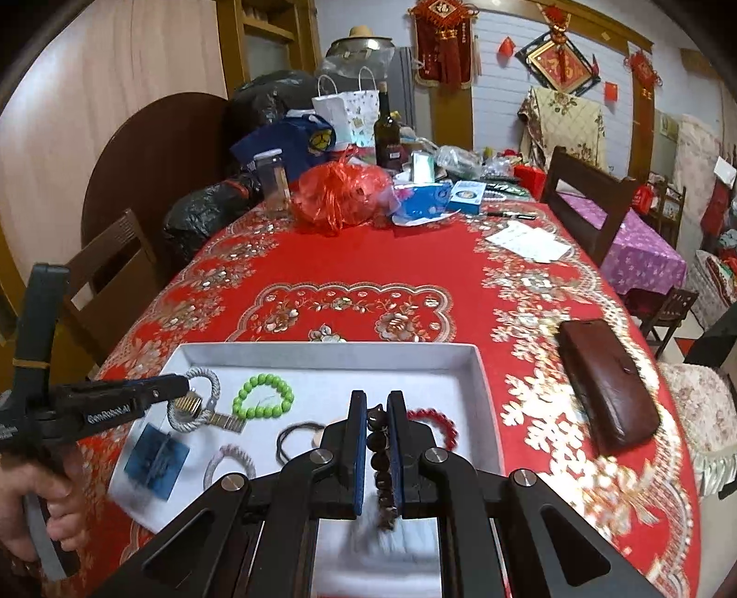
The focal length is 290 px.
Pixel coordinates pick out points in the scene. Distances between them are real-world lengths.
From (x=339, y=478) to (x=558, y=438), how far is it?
22.4cm

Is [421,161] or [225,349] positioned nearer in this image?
[225,349]

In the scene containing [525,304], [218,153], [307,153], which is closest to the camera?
[525,304]

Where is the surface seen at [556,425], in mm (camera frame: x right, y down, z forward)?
(172, 110, 200)

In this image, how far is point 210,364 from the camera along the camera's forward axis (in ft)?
0.982

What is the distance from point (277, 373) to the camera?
0.931ft

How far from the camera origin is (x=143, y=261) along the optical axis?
711mm

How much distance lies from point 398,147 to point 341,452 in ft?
2.748

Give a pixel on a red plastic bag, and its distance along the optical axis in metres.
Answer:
(340, 193), 0.555 metres

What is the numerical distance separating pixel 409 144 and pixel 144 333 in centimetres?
83.8

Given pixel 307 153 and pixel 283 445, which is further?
pixel 307 153

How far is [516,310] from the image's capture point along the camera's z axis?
1.079 ft

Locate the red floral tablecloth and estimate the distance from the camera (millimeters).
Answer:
(368,267), 439 millimeters

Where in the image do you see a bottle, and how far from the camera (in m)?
[385, 128], 0.715 m

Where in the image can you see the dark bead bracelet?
[378,457]

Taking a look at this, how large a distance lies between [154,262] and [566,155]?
4.289ft

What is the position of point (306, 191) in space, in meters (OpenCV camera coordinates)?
(-0.135, -0.239, 0.593)

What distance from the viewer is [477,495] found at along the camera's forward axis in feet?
0.177

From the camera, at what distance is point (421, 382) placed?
0.259 m

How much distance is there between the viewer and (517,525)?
0.148 feet

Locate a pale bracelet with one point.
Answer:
(229,462)

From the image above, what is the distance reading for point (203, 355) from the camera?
0.295m

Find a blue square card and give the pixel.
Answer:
[157, 455]
